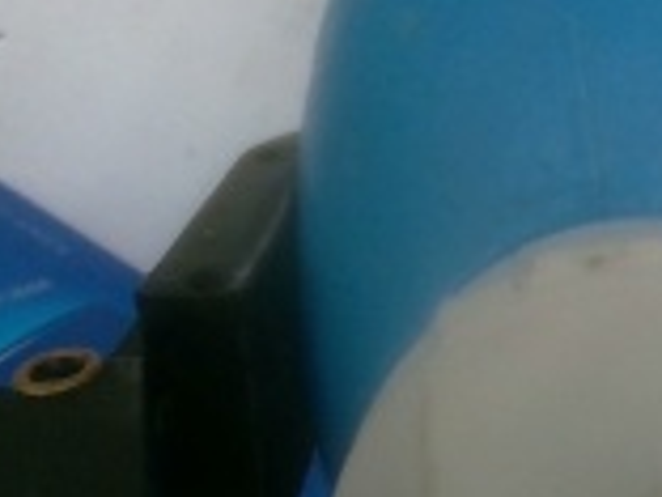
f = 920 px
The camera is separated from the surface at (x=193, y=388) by 0.08 m.
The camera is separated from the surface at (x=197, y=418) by 0.08 m.
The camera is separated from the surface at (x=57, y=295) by 0.37 m.
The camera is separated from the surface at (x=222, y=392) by 0.08 m.
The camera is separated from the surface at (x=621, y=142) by 0.07 m.
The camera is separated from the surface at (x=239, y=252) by 0.08 m.
